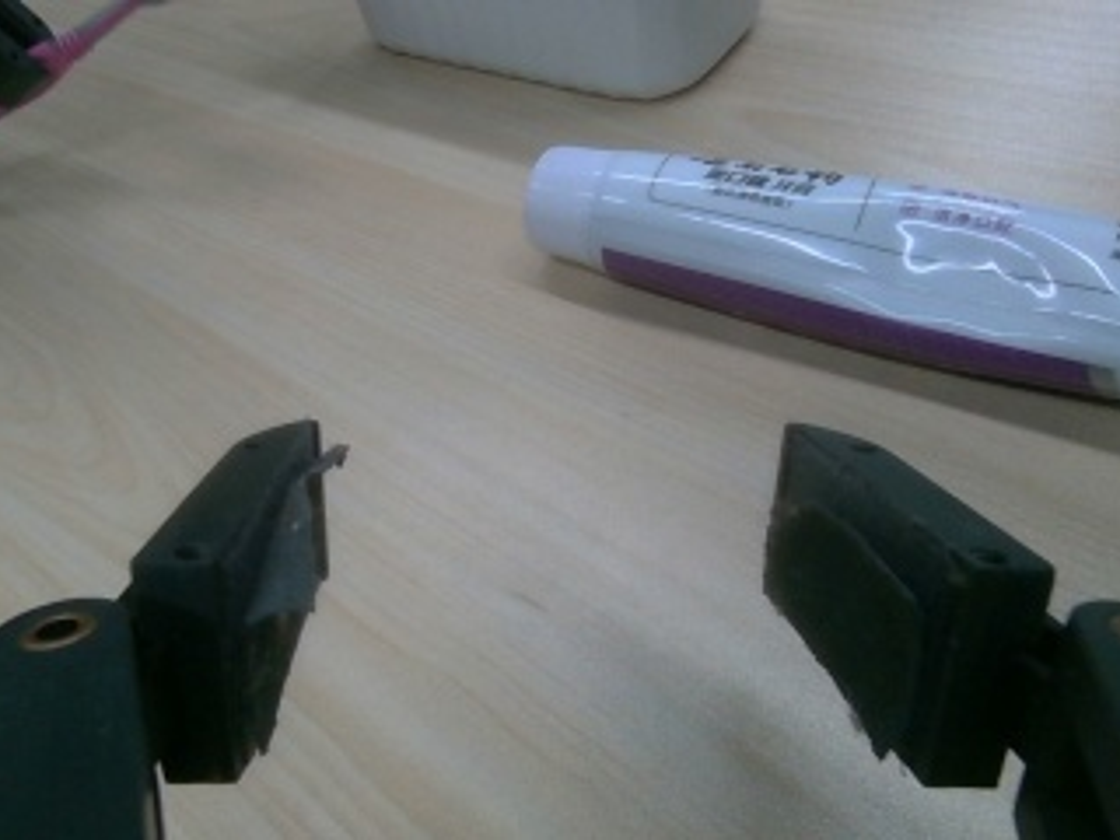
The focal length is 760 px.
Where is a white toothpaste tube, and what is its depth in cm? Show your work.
Position in the image: (960, 281)
Endpoints: (864, 349), (897, 184)
Size in the image = √((897 - 864)² + (349 - 184)²) = 168 px
Actual size ≈ 3.4 cm
Distance from the camera = focal length × actual size / size in the image = 760 × 3.4 / 168 = 15.4 cm
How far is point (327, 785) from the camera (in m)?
0.140
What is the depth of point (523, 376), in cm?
18.7
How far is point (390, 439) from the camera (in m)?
0.184
